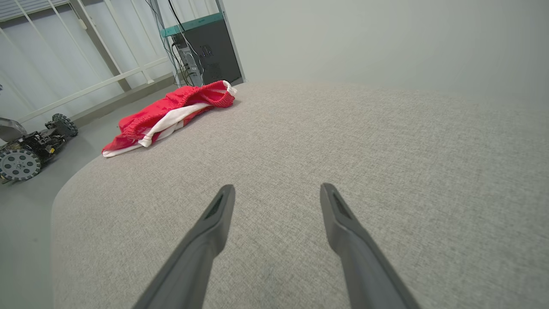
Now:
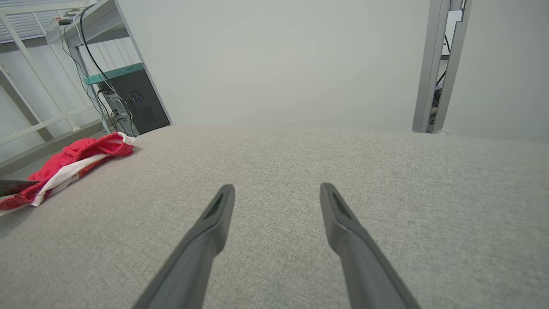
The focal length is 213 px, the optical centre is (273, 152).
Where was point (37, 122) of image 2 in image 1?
[118, 72]
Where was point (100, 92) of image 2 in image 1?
[174, 45]
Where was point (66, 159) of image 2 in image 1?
[170, 104]
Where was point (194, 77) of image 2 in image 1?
[275, 28]
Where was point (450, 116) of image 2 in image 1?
out of view
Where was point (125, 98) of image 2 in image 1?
[198, 52]
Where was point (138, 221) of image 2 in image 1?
[277, 178]
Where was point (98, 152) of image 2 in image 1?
[200, 100]
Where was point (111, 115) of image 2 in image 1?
[183, 69]
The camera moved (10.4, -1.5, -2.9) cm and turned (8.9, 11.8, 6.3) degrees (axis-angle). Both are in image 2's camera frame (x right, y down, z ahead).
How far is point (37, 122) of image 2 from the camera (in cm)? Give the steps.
Same point in image 1: (118, 72)
Lens distortion: too large to triangulate
Depth by eye ≈ 132.3 cm
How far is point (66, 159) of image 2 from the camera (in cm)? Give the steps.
Same point in image 1: (170, 104)
Lens distortion: too large to triangulate
Depth by eye ≈ 33.8 cm
